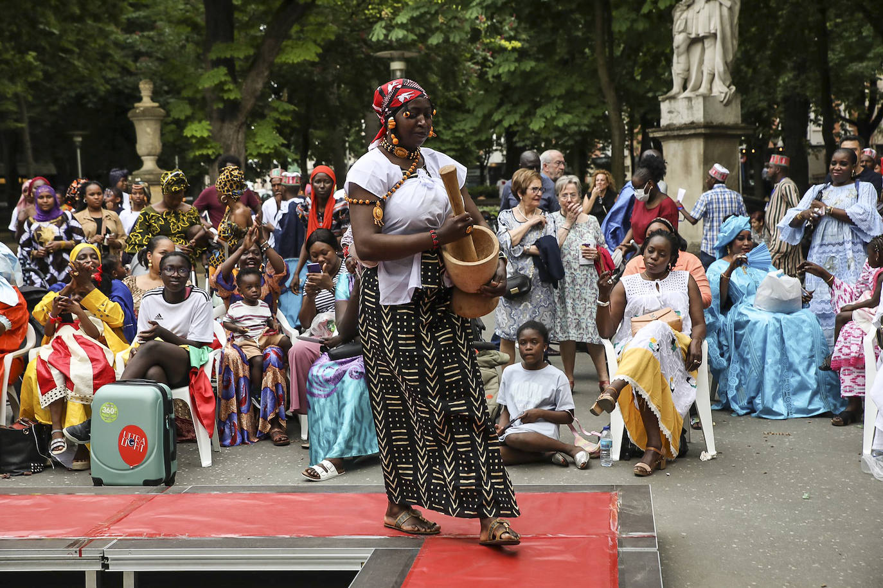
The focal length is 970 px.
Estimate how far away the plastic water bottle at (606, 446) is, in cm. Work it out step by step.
Edges: (605, 426), (606, 466)
True span ≈ 26.1 cm
Apparent span = √((606 − 605)² + (466 − 426)²) = 40 px
Depth = focal length × true span / apparent span = 970 × 26.1 / 40 = 632.9 cm
